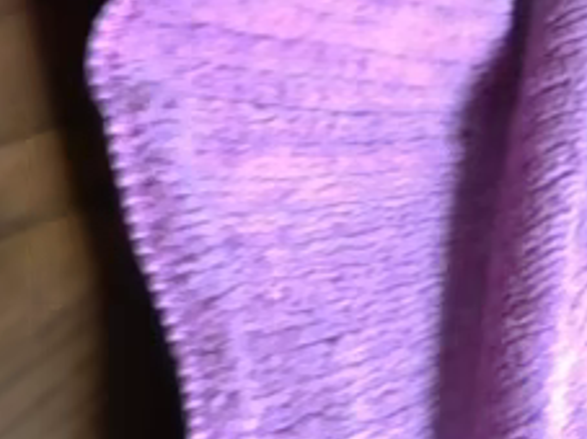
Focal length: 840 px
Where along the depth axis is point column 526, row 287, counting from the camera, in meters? approximately 0.220 meters
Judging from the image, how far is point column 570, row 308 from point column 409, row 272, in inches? approximately 1.7 inches
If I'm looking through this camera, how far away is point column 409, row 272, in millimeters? approximately 216 millimeters
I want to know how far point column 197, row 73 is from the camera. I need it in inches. approximately 6.1 inches
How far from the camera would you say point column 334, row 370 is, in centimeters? approximately 18.8 centimeters
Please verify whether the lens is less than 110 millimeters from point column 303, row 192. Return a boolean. false
